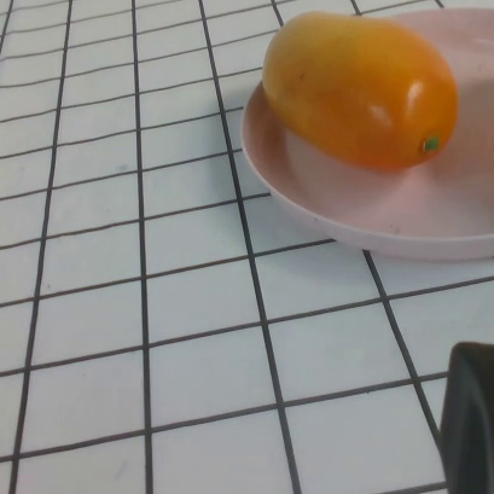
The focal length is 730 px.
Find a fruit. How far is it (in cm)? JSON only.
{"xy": [358, 85], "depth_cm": 29.8}
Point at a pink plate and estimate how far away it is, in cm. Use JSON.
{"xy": [463, 205], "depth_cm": 30.5}
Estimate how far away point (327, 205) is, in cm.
32.1
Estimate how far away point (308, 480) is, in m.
0.231
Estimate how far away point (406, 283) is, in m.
0.283
